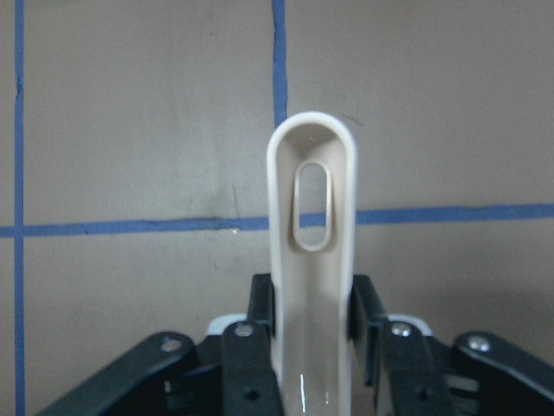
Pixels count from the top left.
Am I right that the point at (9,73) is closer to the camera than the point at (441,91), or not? no
